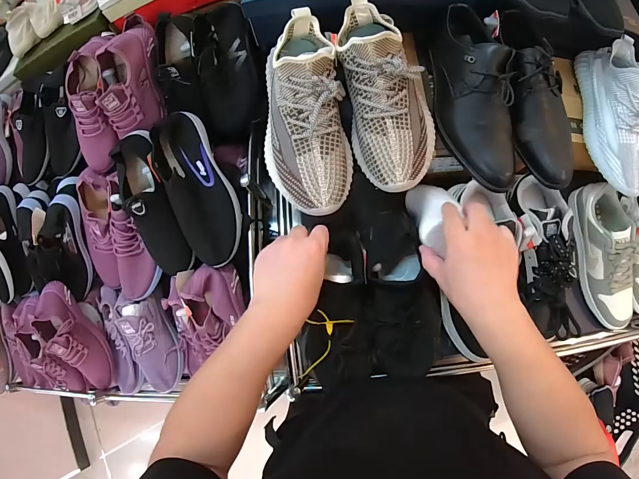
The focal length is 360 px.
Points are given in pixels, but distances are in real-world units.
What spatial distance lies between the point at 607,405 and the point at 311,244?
3.199 ft

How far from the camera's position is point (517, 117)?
0.42 m

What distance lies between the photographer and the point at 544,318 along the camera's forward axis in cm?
44.9

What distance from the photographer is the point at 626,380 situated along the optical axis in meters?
0.83

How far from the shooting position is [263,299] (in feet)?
1.23

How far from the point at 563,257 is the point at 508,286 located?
0.497 feet

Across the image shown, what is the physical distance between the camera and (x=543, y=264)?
0.43m

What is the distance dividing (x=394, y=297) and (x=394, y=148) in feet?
0.63

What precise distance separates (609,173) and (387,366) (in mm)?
453

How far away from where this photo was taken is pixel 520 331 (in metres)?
0.32

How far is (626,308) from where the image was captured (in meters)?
0.44

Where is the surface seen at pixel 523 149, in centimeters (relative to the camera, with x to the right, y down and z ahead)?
(27.5, -13.6, 42.7)

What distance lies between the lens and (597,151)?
1.341 ft

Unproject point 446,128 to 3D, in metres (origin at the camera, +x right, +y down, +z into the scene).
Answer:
(0.166, -0.156, 0.450)

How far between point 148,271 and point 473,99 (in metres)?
0.58

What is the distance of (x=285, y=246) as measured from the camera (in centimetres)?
40.0

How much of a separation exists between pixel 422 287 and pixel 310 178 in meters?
0.21

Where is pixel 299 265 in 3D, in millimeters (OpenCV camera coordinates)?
(-21, 28, 387)
